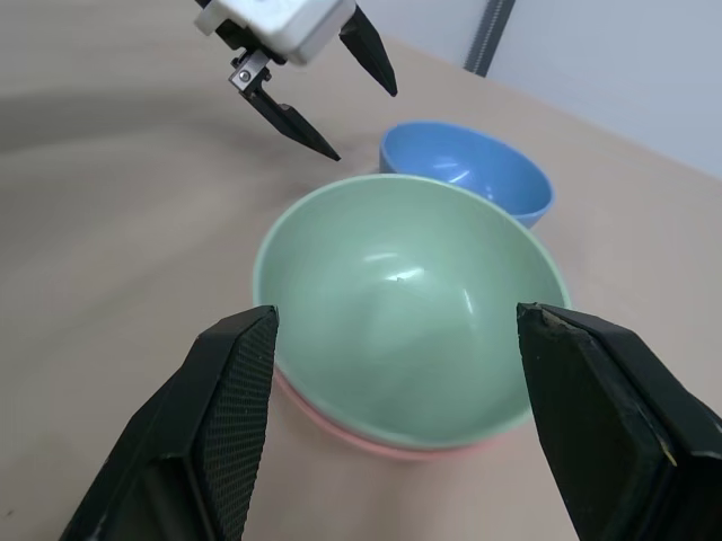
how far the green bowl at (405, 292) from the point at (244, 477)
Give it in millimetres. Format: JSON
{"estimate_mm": 180}
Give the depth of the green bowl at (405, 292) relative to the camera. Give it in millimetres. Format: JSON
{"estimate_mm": 248}
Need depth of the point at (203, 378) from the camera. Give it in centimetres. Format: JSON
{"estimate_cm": 6.7}
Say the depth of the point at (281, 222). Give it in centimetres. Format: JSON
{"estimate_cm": 20.0}
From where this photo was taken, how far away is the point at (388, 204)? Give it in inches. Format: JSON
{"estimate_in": 9.3}
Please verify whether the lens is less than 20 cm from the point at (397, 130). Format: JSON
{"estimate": false}
